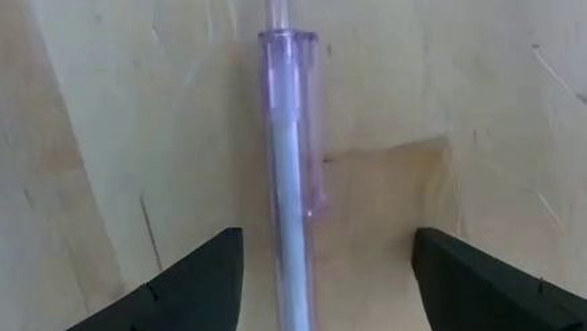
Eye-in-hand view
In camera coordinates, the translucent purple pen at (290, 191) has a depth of ten centimetres.
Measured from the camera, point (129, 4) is ten centimetres away.
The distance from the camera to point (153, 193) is eleven centimetres.
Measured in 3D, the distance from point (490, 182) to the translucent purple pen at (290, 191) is five centimetres.
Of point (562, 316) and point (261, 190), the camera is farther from point (261, 190).
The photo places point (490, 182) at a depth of ten centimetres.
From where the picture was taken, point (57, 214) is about eleven centimetres away.
